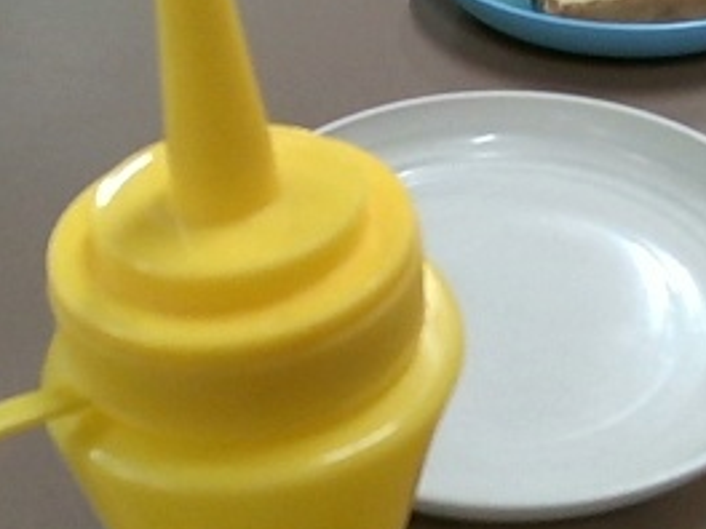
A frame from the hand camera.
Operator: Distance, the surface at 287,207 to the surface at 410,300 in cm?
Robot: 1.5 centimeters.
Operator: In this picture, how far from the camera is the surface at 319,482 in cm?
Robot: 9.6 centimeters.
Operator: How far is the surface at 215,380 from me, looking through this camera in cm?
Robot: 9.0 centimeters.
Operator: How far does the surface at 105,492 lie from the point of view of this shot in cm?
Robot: 10.0 centimeters.
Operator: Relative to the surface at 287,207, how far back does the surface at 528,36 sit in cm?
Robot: 37.8 centimeters.
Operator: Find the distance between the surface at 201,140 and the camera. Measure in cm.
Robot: 9.1 centimeters.
